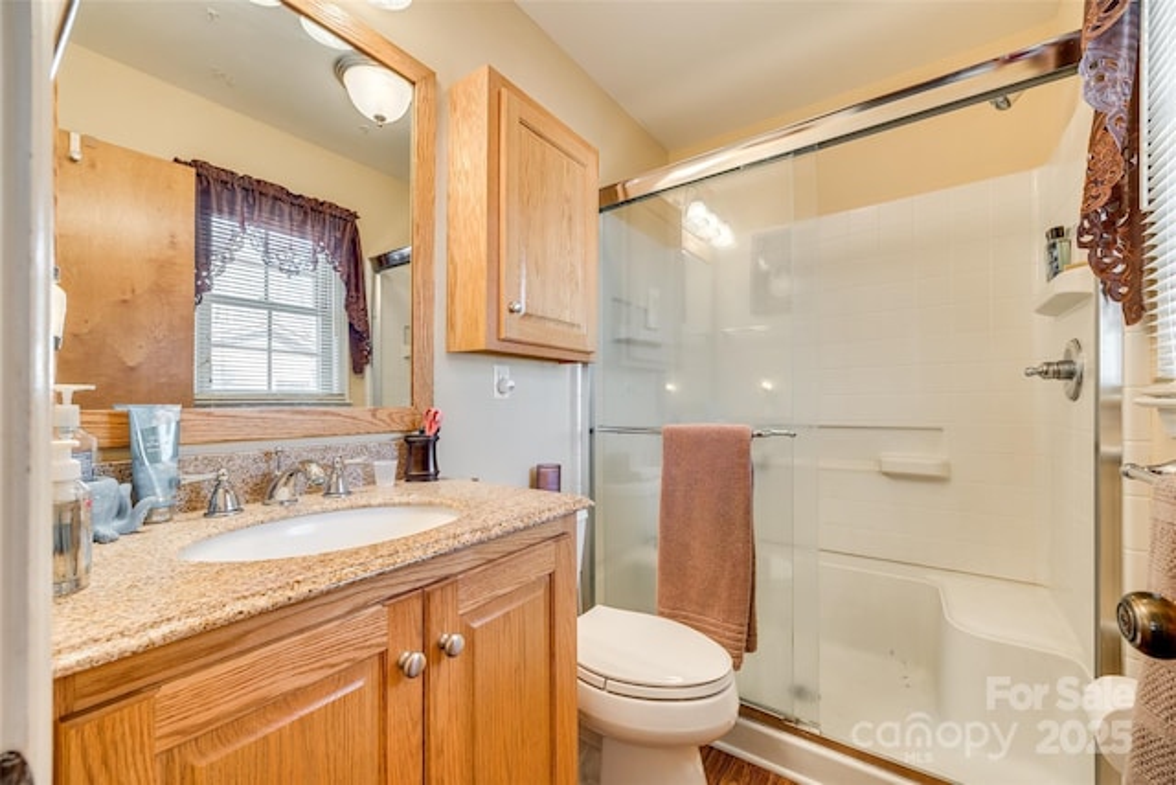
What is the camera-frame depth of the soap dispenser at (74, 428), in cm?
66.1
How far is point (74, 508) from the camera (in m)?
0.50
